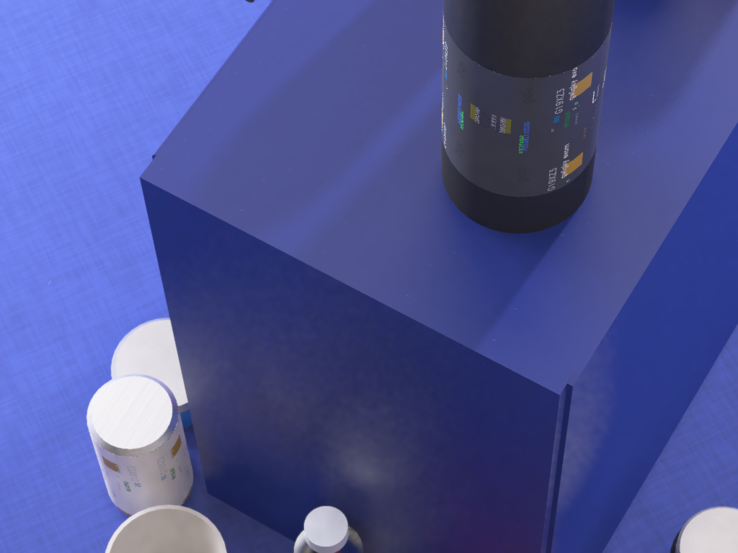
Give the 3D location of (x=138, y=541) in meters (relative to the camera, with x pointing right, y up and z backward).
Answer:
(-0.169, -0.194, -1.582)

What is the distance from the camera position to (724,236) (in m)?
1.44

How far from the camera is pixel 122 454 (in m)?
1.54

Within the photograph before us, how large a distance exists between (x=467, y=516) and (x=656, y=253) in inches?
10.25

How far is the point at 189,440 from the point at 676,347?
411 mm

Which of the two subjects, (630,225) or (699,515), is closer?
(630,225)

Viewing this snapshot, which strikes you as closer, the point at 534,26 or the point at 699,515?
the point at 534,26

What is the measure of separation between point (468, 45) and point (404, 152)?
0.17 m

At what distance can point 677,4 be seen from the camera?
51.73 inches

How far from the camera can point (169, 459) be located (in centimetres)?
157.1

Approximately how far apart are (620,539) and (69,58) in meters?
0.63

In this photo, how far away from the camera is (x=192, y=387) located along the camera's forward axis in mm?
1489

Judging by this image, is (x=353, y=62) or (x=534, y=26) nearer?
(x=534, y=26)

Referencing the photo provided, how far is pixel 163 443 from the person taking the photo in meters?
1.54

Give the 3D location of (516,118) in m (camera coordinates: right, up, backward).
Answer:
(0.077, 0.083, -1.135)

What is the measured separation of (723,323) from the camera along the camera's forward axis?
1640 millimetres

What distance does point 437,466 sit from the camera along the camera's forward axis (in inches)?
53.63
